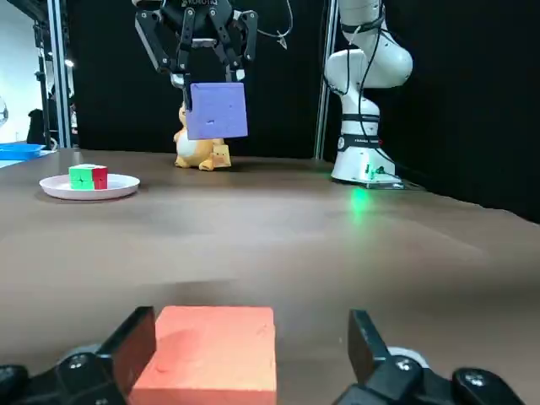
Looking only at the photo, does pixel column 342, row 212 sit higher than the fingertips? Yes.
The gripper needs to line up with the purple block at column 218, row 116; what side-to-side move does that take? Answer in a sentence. Relative to the jaws, the side-to-side position of the purple block at column 218, row 116 is 2 inches left.
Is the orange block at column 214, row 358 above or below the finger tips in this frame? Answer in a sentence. The orange block at column 214, row 358 appears below the finger tips in the frame.
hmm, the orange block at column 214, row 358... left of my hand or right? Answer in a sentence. The side of the gripper that the orange block at column 214, row 358 is on is the left.
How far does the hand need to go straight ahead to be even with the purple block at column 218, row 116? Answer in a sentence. Only counting the approach direction, the purple block at column 218, row 116 is forward of the fingertip plane by 9 inches.
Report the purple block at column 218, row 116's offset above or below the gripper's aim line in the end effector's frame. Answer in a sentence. For the arm to point straight at the purple block at column 218, row 116, its up/down shift in the gripper's own frame is 5 inches up.
